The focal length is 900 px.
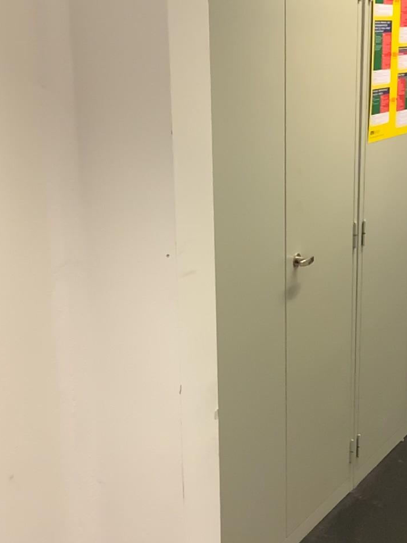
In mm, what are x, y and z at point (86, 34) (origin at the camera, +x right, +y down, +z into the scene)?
(-251, -512, 1984)

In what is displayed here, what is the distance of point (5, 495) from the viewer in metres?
2.06

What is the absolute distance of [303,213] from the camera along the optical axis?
2.75 metres

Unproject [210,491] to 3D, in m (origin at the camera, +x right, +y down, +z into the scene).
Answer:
(0.02, 0.53, 2.20)

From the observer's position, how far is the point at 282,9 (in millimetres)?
2479

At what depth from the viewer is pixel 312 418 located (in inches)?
116

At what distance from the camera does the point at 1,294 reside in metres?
1.98

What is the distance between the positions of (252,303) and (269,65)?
2.17ft

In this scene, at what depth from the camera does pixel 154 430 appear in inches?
83.1

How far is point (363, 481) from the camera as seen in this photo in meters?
3.31

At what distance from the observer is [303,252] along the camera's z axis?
110 inches

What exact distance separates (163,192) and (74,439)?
0.69 m

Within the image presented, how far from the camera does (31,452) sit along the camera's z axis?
6.97ft

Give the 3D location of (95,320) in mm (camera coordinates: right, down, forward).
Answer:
(-254, 115, 2167)
